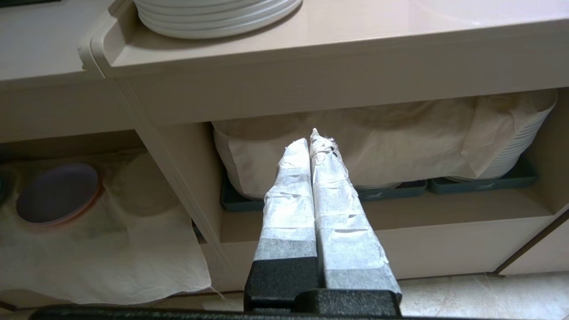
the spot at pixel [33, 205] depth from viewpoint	738 millimetres
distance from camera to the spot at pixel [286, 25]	371 millimetres
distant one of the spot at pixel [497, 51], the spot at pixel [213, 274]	the spot at pixel [213, 274]
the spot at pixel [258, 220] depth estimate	744 millimetres
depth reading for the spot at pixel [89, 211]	729 millimetres
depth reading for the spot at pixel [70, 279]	700 millimetres
